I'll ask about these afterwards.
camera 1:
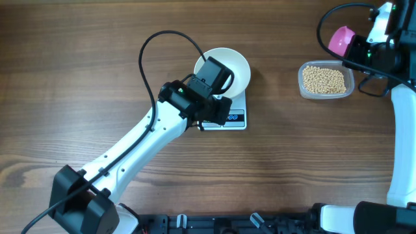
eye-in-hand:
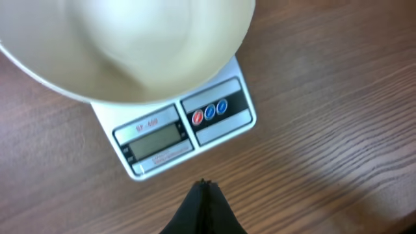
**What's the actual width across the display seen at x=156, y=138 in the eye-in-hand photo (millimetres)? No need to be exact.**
20

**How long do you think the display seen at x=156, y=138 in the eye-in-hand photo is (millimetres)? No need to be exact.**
49

